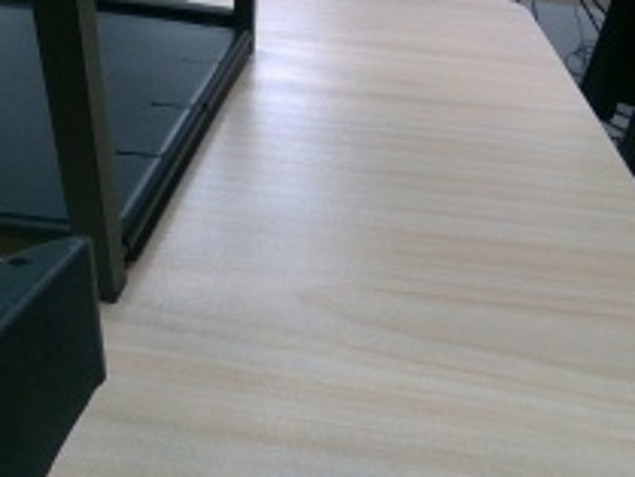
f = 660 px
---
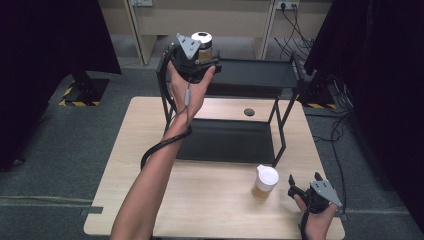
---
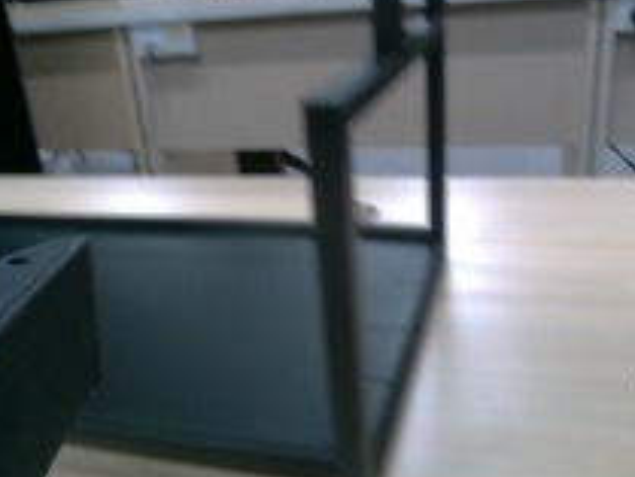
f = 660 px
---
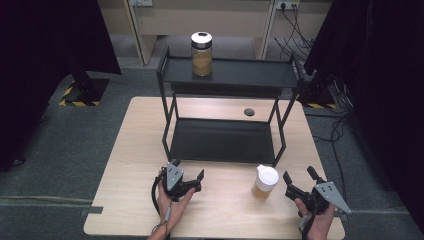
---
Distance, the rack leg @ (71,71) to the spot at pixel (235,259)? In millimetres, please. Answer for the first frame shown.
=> 86 mm
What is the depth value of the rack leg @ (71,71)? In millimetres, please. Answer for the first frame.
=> 154 mm
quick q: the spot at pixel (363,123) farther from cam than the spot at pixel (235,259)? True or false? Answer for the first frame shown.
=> true
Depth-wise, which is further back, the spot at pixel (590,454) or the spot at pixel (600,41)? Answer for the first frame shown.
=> the spot at pixel (600,41)
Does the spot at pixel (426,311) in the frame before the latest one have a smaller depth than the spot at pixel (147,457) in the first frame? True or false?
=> false
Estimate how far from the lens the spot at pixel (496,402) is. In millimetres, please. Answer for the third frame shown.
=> 243 mm
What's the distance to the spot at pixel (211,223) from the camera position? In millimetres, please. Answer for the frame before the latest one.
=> 401 mm
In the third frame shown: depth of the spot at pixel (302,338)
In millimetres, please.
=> 282 mm
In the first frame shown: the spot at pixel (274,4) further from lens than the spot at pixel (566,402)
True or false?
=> true
